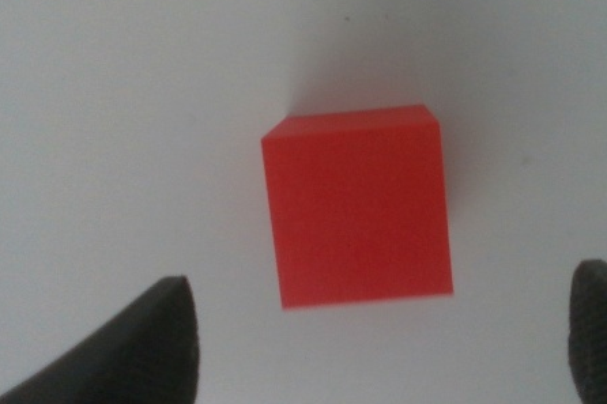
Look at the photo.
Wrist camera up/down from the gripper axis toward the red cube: Up.
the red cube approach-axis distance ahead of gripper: 2.0 inches.
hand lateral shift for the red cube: 0.3 inches left.
